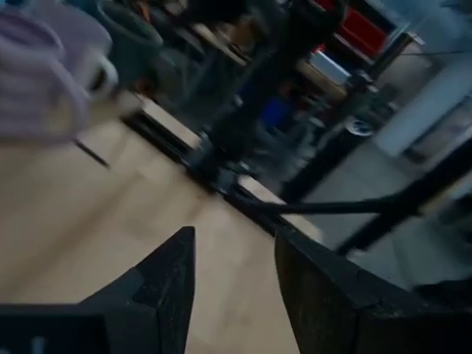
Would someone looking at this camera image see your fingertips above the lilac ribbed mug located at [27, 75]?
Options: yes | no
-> no
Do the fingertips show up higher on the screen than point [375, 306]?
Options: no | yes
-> yes
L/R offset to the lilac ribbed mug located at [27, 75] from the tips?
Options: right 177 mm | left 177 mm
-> left 177 mm
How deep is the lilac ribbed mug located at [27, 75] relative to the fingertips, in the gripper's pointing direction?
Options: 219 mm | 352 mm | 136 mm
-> 219 mm
